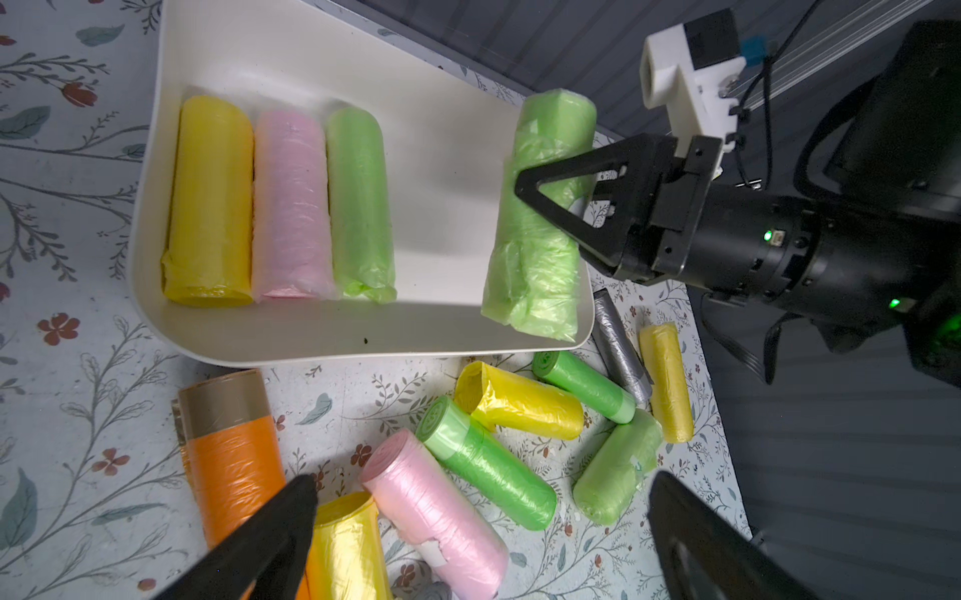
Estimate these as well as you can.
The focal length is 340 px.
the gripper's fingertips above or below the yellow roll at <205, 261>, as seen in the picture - below
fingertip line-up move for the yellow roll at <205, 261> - left: 17 centimeters / up: 2 centimeters
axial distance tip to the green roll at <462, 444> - 14 centimeters
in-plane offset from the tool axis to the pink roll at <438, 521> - left: 3 centimeters / down: 16 centimeters
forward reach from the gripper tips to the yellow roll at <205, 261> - 13 centimeters
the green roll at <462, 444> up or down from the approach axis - down
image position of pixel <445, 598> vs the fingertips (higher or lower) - lower
